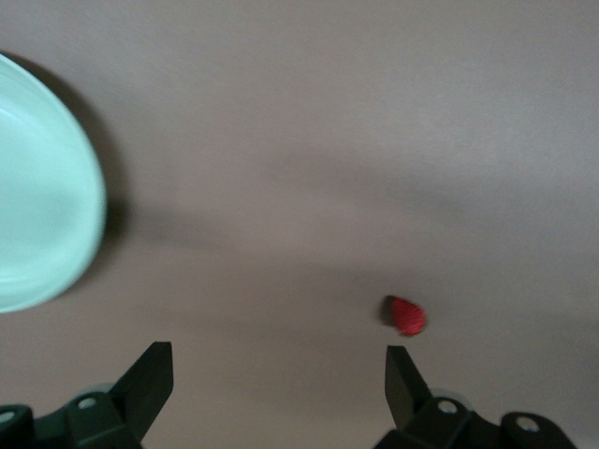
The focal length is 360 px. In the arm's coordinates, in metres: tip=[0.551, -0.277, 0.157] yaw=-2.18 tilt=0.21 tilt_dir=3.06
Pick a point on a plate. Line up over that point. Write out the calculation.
Plate: at (38, 215)
Where the gripper would land: (270, 251)
Error right in the image: about -0.178 m
Error up in the image: about 0.044 m
Image right, in the arm's axes = (cos(yaw), sin(yaw)) = (cos(-2.18), sin(-2.18)) = (-0.572, -0.820)
Image up, in the arm's axes = (-sin(yaw), cos(yaw)) = (0.820, -0.572)
Move = error right * image right + error up * image up = -0.178 * (-0.572, -0.820) + 0.044 * (0.820, -0.572) = (0.138, 0.121) m
New position = tip + move = (0.551, -0.277) + (0.138, 0.121) = (0.689, -0.156) m
Length of the move = sqrt(0.138^2 + 0.121^2) = 0.184 m
Lined up already (within 0.02 m)? 0.184 >= 0.02, so no
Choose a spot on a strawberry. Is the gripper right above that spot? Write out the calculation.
Strawberry: at (405, 316)
Where the gripper would land: (270, 251)
Error right in the image: about 0.121 m
Error up in the image: about -0.067 m
Image right, in the arm's axes = (cos(yaw), sin(yaw)) = (cos(-2.18), sin(-2.18)) = (-0.572, -0.820)
Image up, in the arm's axes = (-sin(yaw), cos(yaw)) = (0.820, -0.572)
Move = error right * image right + error up * image up = 0.121 * (-0.572, -0.820) + (-0.067) * (0.820, -0.572) = (-0.124, -0.061) m
New position = tip + move = (0.551, -0.277) + (-0.124, -0.061) = (0.427, -0.338) m
Length of the move = sqrt((-0.124)^2 + (-0.061)^2) = 0.138 m
Lined up (within 0.02 m)? 0.138 >= 0.02, so no
